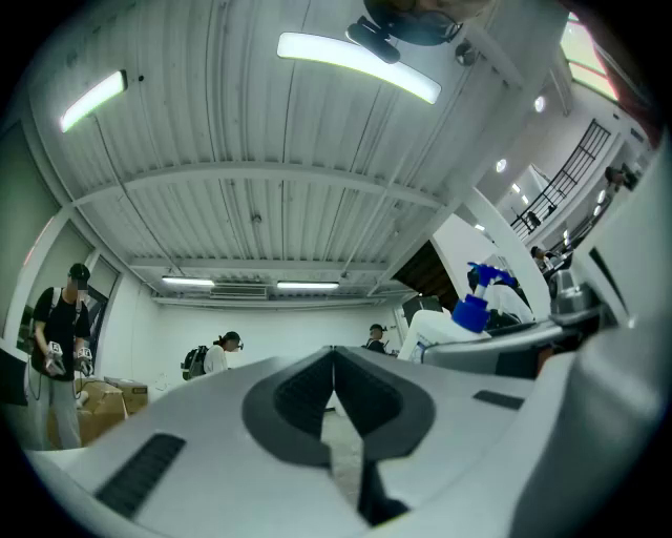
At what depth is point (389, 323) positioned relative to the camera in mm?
4472

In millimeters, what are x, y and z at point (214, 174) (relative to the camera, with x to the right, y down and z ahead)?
(-1164, -895, 1167)

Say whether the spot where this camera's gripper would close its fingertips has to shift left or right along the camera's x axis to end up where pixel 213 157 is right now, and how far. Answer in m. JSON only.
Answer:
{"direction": "left", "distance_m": 1.243}

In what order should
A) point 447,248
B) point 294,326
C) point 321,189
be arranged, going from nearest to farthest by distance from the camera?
1. point 321,189
2. point 447,248
3. point 294,326

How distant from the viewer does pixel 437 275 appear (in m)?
3.244

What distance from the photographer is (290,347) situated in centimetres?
347.8

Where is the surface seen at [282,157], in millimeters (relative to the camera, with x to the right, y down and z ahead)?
(-541, -1134, 1377)

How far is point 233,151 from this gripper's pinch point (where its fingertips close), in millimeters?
1927

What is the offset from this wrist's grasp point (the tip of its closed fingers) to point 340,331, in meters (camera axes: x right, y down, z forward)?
(0.118, 1.632, 3.893)

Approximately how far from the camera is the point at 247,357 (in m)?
3.071

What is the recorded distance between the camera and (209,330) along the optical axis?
3.112 metres

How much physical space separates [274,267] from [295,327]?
1.869m

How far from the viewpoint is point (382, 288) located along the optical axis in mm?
4163

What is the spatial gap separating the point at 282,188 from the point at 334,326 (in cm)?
346.3

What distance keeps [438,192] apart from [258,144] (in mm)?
2376

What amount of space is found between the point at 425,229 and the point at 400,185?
86.9 centimetres

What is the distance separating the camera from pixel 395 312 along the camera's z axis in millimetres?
4661

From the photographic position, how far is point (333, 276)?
11.579 feet

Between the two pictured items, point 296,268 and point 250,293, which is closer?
point 296,268

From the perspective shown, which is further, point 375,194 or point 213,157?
point 375,194

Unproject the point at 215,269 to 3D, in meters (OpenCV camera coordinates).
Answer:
(-2.097, 0.028, 2.372)

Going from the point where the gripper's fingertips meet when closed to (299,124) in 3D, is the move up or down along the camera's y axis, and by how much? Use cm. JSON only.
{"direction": "up", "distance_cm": 137.9}

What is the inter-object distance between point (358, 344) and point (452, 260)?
3035mm

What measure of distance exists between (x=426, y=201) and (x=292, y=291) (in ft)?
11.384

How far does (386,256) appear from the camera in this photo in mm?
3220

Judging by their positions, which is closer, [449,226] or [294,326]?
[449,226]

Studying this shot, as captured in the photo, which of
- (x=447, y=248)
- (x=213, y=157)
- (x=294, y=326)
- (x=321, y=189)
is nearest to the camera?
(x=213, y=157)
